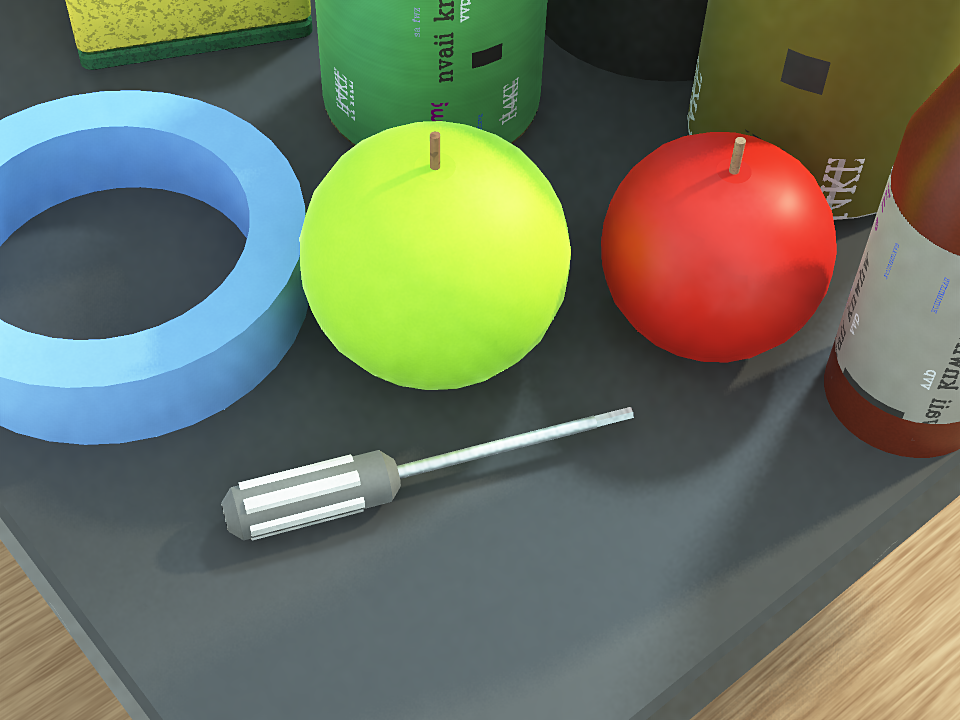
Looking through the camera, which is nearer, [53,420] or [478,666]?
[478,666]

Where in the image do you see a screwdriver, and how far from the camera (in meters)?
(359, 482), 0.358 meters

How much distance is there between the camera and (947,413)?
366mm

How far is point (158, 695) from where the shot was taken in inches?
13.27

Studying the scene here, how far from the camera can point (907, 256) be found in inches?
13.20

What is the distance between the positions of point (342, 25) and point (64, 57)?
111mm

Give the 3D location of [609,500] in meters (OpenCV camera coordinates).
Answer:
(0.032, 0.035, 0.372)

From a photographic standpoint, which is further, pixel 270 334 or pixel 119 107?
pixel 119 107

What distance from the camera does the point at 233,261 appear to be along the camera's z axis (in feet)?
1.369

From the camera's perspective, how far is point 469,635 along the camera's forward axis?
34.8 centimetres

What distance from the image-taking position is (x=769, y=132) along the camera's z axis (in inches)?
16.00

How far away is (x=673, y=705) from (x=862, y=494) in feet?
0.244

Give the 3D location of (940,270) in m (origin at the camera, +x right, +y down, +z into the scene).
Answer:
(0.102, -0.020, 0.330)

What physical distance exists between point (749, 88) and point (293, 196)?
125mm

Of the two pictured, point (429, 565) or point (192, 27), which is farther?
point (192, 27)

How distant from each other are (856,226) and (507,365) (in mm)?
124

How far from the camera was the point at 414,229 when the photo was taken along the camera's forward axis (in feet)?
1.135

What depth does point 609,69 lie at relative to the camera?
18.45 inches
